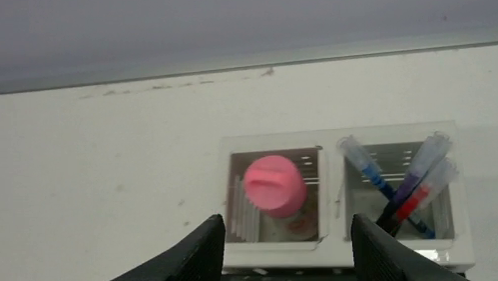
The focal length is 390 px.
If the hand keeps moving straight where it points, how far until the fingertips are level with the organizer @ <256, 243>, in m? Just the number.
0.061

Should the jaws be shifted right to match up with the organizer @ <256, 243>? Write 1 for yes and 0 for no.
0

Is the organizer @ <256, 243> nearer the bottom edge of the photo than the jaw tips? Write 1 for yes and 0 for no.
1

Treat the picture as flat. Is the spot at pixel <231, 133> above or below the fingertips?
above

